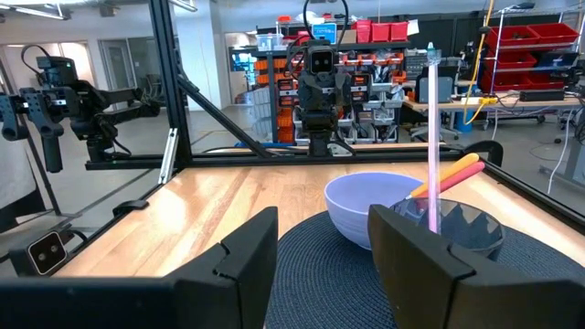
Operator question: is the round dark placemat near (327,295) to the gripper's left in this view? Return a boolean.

false

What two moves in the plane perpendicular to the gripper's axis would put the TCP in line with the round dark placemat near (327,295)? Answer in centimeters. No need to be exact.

3 centimeters right, 19 centimeters down

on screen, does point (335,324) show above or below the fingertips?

below

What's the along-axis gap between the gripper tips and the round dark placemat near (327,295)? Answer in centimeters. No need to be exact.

16 centimeters

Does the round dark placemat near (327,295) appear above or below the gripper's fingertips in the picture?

below

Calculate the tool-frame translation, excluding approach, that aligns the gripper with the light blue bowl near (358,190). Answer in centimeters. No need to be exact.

9 centimeters right, 15 centimeters down

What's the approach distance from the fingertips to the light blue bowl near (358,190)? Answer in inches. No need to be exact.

13 inches

